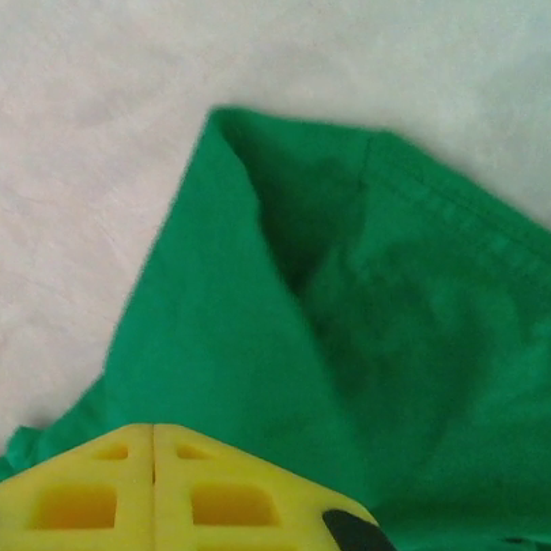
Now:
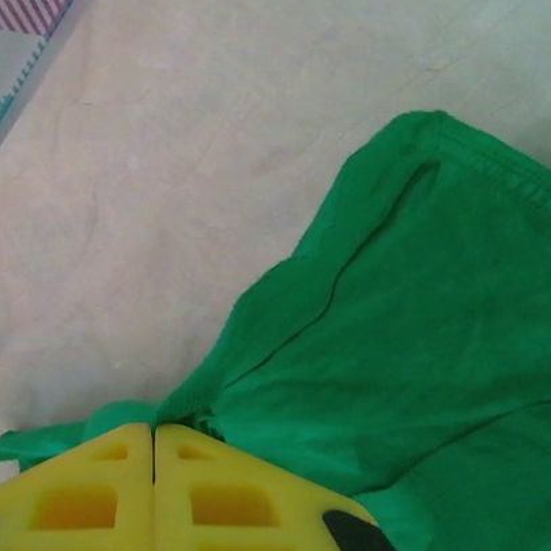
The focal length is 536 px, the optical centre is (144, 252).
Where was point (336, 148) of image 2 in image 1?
[198, 95]
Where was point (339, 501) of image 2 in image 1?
on the gripper
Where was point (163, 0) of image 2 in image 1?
out of view
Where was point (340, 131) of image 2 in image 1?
[204, 68]
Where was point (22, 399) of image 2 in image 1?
out of view
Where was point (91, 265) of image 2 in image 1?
out of view
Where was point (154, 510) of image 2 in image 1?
on the gripper
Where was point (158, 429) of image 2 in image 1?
on the gripper
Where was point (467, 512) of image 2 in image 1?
out of view
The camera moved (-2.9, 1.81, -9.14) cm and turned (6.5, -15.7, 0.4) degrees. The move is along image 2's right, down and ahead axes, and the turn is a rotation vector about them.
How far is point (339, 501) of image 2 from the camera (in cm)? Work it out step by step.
Match in image 1: it moves with the camera, so can't triangulate
Depth by eye: about 6.5 cm
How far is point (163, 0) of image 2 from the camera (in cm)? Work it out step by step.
Match in image 1: out of view, so can't triangulate
Depth by eye: about 33.8 cm
